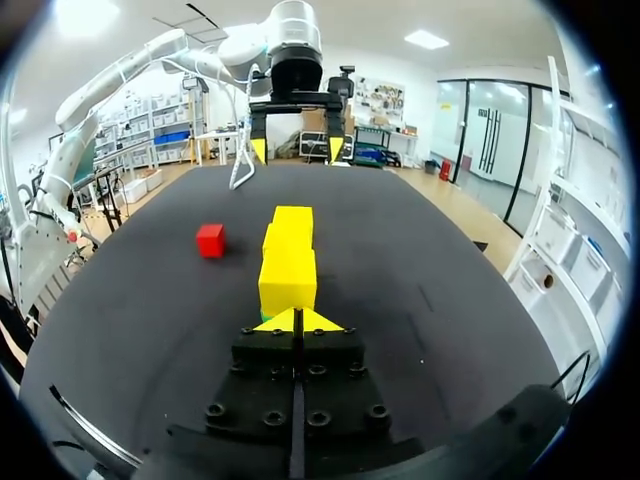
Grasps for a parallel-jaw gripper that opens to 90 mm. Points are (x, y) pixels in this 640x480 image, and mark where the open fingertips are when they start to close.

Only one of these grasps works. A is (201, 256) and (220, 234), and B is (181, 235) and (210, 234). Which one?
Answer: A

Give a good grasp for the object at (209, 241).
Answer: [[195, 245], [231, 244]]

